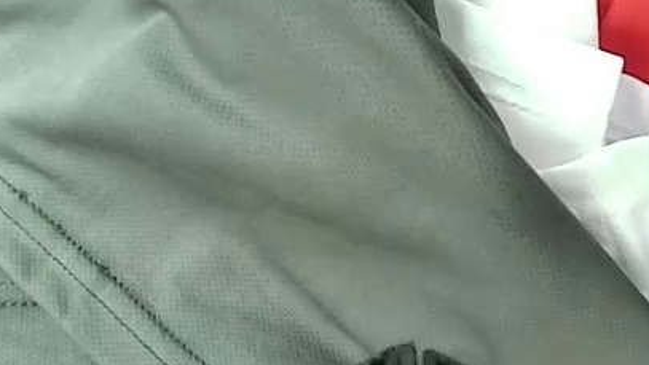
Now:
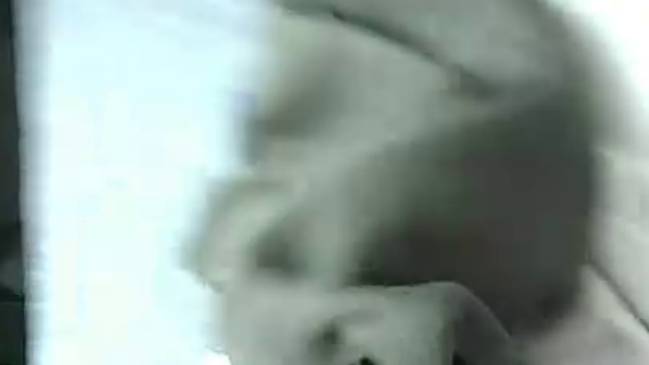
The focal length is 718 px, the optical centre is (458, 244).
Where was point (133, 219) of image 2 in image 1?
out of view
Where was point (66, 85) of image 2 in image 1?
out of view
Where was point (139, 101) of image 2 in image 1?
out of view
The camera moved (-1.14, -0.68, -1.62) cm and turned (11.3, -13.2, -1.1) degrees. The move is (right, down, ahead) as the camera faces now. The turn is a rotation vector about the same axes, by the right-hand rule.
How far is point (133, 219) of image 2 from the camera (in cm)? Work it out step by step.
Same point in image 1: out of view, so can't triangulate
Depth by eye: about 37.2 cm
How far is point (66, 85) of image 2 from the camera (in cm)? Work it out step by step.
Same point in image 1: out of view, so can't triangulate
Depth by eye: about 40.5 cm
